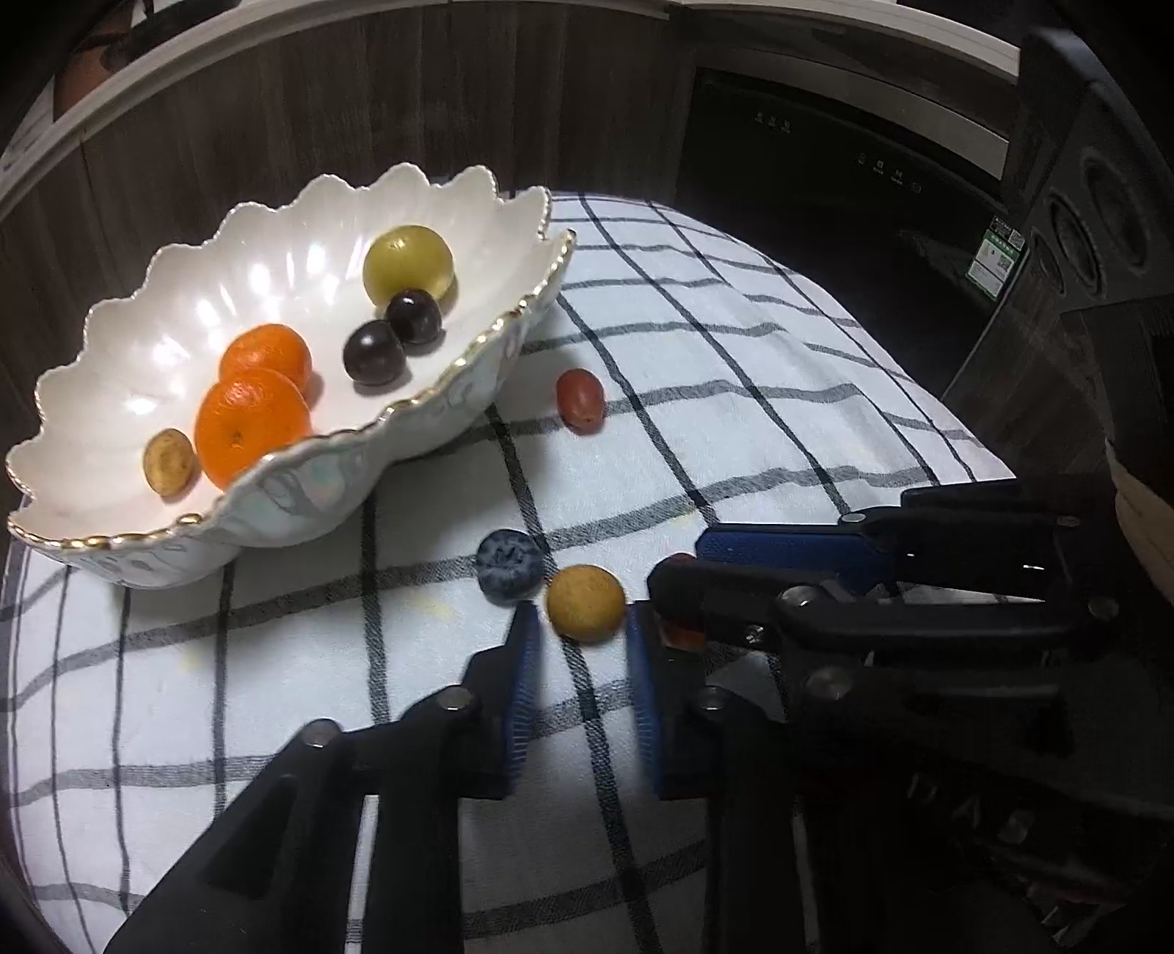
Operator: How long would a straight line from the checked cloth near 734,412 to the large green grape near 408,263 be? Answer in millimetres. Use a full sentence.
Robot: The distance from the checked cloth near 734,412 to the large green grape near 408,263 is 164 millimetres.
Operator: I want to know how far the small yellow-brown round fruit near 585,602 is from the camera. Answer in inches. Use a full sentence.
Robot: The camera sees the small yellow-brown round fruit near 585,602 at a depth of 4.7 inches.
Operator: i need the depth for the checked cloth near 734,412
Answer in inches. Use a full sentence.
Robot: Along the camera's viewing axis, the checked cloth near 734,412 is 7.3 inches out.
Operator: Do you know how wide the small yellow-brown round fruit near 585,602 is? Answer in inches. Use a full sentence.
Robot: In reality, the small yellow-brown round fruit near 585,602 is 0.9 inches wide.
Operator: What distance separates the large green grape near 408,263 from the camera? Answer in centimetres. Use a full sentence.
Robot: The camera is separated from the large green grape near 408,263 by 17.8 centimetres.
